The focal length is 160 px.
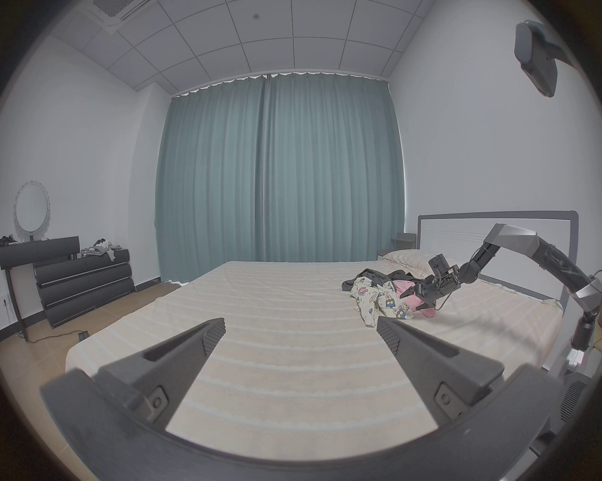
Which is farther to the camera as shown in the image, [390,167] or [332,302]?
[390,167]

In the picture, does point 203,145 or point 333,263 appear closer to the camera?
point 333,263

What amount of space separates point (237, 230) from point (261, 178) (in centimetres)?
66.2

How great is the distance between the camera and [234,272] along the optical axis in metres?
1.17

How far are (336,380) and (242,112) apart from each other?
2535 millimetres

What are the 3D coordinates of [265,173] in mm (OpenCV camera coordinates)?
(-389, -756, 1738)

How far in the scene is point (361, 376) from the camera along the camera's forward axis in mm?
293

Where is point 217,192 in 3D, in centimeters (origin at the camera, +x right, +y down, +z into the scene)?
(-99.9, -57.2, 179.2)

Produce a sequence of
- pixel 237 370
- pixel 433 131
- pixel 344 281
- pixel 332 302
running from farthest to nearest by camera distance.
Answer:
pixel 433 131 → pixel 344 281 → pixel 332 302 → pixel 237 370

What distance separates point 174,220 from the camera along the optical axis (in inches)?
72.24

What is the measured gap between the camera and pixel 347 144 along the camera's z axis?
5.632 ft

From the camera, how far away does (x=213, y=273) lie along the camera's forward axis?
1.14m

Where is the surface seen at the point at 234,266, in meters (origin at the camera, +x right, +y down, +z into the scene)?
(-0.561, 0.234, 1.340)

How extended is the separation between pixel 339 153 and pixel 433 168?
1.03 m

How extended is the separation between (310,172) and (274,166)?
16.28 inches

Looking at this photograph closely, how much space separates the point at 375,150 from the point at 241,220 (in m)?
1.82

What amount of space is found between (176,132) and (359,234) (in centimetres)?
286.4

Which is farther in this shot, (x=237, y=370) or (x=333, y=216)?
(x=333, y=216)

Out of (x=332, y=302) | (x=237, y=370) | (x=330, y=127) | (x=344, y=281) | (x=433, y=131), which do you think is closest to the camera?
(x=237, y=370)

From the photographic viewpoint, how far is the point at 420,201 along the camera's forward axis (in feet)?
4.85

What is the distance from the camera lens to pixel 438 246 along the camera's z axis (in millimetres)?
1194

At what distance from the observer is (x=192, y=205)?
1811 mm

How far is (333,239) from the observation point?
1.82m
